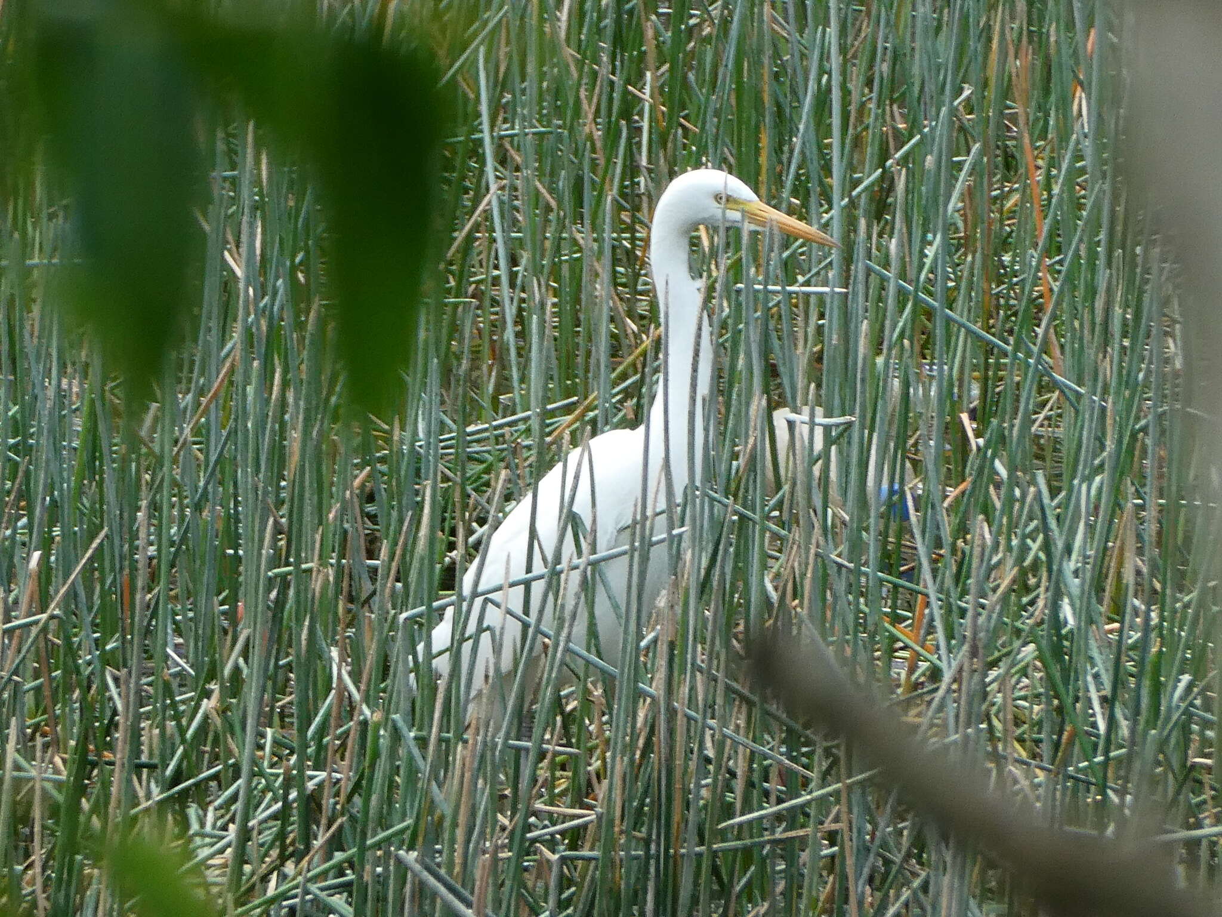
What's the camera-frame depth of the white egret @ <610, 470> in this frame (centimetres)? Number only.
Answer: 179.3
